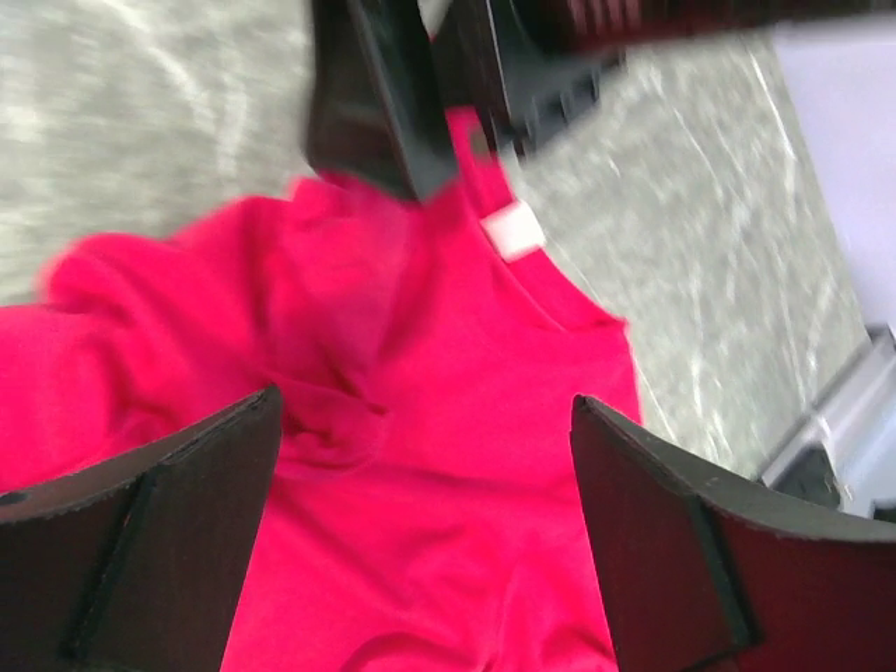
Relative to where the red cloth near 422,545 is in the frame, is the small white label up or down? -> up
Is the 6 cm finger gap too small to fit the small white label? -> No.
